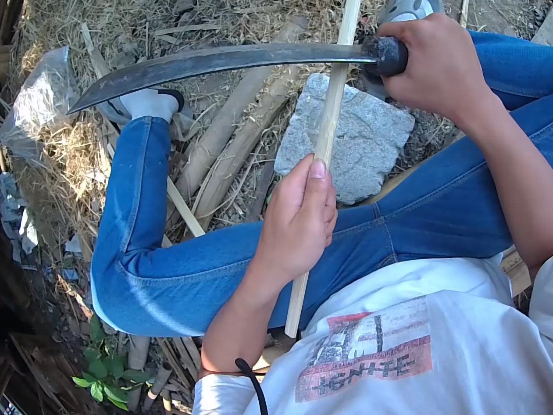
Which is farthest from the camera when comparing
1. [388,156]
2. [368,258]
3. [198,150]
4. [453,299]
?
[198,150]

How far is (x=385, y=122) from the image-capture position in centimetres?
39.8

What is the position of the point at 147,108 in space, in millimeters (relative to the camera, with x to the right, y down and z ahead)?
(-279, -206, 496)

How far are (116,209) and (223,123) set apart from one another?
262mm

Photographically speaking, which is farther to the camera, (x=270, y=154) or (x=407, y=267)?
(x=270, y=154)

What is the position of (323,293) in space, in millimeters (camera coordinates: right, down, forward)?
(64, 121, 362)

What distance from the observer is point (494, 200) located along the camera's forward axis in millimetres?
253

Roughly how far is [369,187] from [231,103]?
12.20 inches

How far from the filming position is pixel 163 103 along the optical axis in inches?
20.51

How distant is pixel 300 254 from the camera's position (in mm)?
223

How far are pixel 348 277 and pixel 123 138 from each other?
1.615 ft

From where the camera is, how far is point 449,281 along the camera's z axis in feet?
0.82

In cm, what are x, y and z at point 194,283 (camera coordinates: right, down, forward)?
(-11.2, 10.0, 34.2)

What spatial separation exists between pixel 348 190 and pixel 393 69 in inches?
11.25

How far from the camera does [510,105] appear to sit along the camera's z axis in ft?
0.78

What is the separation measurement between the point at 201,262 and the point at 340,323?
19.7 centimetres

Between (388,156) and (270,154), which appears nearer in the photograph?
(388,156)

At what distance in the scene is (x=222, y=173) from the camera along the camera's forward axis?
0.55m

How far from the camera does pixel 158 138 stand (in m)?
0.50

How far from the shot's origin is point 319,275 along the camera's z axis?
1.194 feet

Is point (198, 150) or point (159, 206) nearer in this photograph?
point (159, 206)

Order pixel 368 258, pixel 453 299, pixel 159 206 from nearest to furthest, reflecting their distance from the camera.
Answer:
pixel 453 299 → pixel 368 258 → pixel 159 206

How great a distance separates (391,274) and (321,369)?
5.55 inches
